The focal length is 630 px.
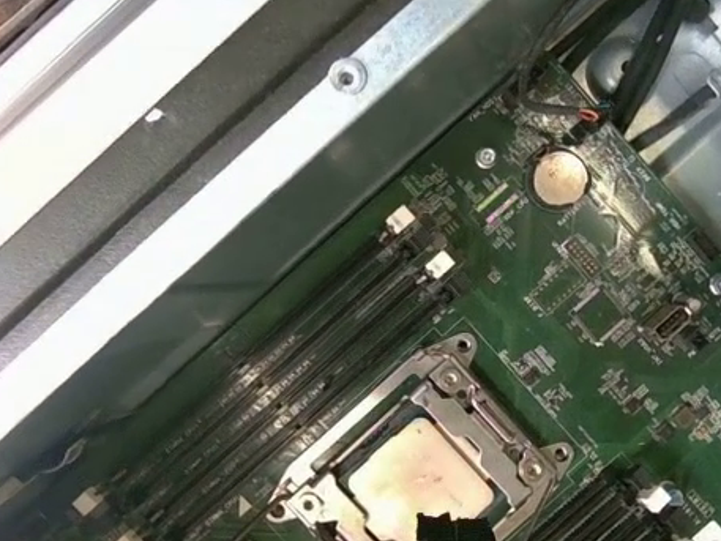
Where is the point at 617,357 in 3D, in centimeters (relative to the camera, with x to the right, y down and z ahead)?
(9.9, 3.3, 23.1)

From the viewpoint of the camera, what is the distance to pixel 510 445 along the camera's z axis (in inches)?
9.00

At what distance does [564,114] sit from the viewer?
21.5 cm

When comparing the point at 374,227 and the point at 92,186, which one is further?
the point at 374,227

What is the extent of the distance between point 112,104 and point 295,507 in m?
0.178

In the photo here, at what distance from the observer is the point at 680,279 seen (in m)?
0.230

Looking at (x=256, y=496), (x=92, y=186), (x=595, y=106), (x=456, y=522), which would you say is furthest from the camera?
(x=256, y=496)

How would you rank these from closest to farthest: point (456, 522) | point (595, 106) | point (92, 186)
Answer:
point (92, 186)
point (456, 522)
point (595, 106)

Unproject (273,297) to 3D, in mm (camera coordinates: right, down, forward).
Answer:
(-32, 10, 238)

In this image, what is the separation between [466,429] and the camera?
0.744 feet

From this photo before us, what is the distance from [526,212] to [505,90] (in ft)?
0.150

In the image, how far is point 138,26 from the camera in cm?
26.8

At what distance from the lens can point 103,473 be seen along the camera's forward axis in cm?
24.2

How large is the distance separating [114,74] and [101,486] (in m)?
0.163

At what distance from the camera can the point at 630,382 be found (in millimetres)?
230

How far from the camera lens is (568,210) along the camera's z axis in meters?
0.232

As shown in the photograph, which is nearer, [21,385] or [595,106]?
[21,385]

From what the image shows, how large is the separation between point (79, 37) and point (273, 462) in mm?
189

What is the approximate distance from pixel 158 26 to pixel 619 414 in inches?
9.50

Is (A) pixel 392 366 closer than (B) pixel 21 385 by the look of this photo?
No

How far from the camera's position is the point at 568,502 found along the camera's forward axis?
0.756 feet

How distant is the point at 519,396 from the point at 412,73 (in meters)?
0.172

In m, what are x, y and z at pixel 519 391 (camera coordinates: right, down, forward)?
(0.061, 0.047, 0.233)
